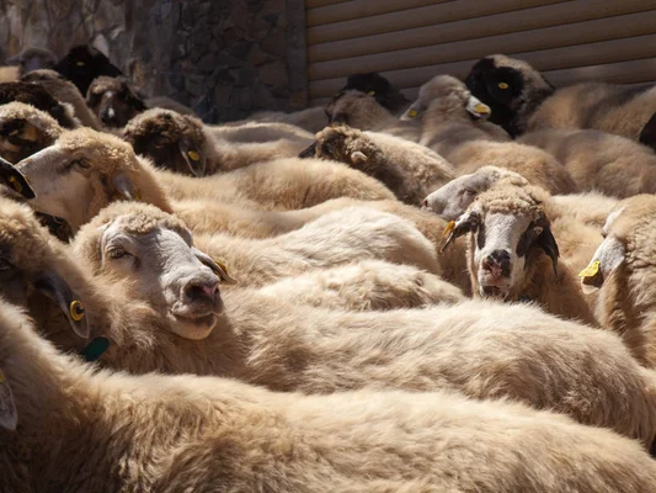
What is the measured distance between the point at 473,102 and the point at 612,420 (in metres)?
6.37

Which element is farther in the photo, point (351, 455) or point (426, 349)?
point (426, 349)

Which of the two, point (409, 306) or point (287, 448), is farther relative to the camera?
point (409, 306)

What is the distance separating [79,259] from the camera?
4.29 meters

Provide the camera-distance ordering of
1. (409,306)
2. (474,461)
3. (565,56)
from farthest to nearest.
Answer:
(565,56) > (409,306) > (474,461)

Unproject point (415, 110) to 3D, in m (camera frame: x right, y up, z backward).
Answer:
(0.84, 1.30, -10.37)

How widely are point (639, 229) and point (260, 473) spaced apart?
3237 millimetres

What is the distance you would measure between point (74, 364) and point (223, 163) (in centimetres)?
502

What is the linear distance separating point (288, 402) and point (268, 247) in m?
2.57

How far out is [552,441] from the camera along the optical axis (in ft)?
8.93

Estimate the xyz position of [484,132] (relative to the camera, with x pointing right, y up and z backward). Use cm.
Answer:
(138, 101, -959)

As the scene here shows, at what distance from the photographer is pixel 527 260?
5605 millimetres

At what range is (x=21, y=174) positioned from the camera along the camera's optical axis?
17.7 feet

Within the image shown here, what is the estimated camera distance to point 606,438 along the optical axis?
2847 mm

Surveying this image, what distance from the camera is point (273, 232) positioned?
6.10 meters

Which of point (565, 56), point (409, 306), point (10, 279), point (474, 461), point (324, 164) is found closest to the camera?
point (474, 461)

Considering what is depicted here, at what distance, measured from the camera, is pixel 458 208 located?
6622 millimetres

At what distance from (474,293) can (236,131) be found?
4.63 metres

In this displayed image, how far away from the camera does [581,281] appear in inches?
215

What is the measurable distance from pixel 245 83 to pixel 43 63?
2.59 metres

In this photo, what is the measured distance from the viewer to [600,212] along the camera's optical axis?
668 centimetres

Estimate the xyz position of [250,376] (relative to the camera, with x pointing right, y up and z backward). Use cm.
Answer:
(-28, -47, -392)

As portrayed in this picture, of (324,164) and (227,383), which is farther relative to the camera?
(324,164)
